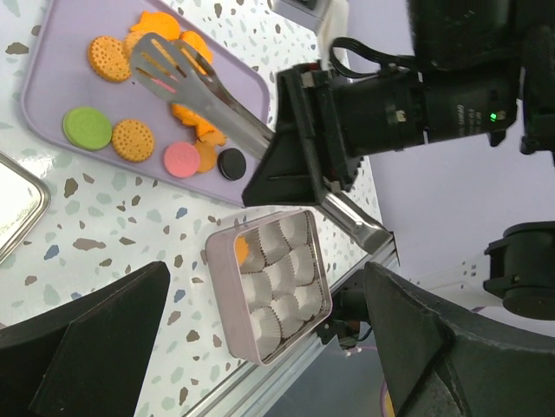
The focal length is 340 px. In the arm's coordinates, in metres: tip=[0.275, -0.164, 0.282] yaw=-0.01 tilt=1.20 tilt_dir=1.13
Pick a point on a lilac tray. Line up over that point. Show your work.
Lilac tray: at (62, 82)
Spot straight below the gripper: (68, 265)
Gap right in the image ~ -0.025 m
Gap up in the image ~ 0.181 m
Image right, in the arm's axes = (cos(yaw), sin(yaw)) = (cos(-0.01), sin(-0.01)) = (1.000, -0.010)
Image up, in the arm's axes = (-sin(yaw), cos(yaw)) = (0.010, 1.000)
Move = gap right * image right + gap up * image up = -0.025 * (1.000, -0.010) + 0.181 * (0.010, 1.000) = (-0.023, 0.181) m
Target = tip + move = (0.275, -0.164) + (-0.023, 0.181) = (0.252, 0.017) m
Distance to move = sqrt((-0.023)**2 + 0.181**2) = 0.182 m
Lined up already (within 0.02 m)? 0.182 >= 0.02, so no
